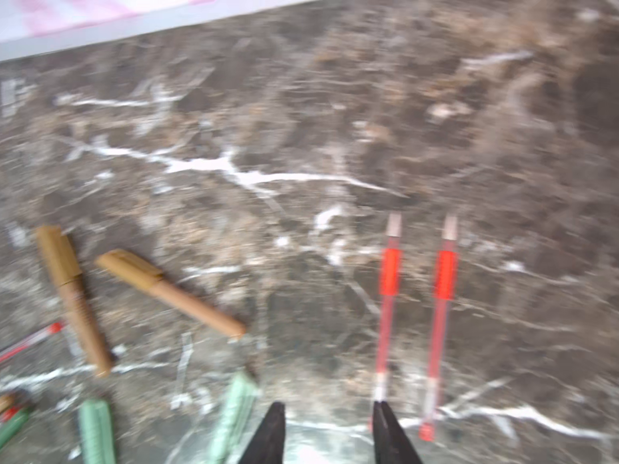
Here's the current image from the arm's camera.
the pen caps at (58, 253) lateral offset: 23.0 centimeters left
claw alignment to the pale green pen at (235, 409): 6.3 centimeters left, 10.0 centimeters down
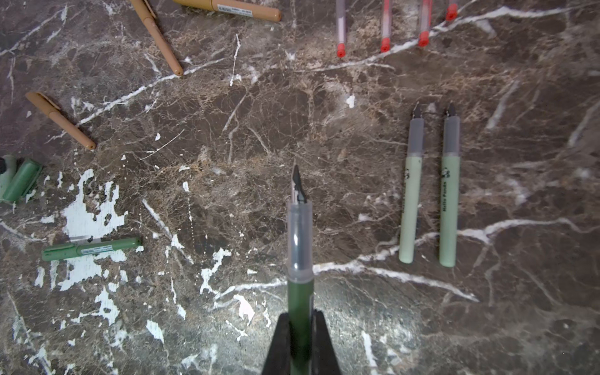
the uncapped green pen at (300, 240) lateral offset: 0.2 centimeters right
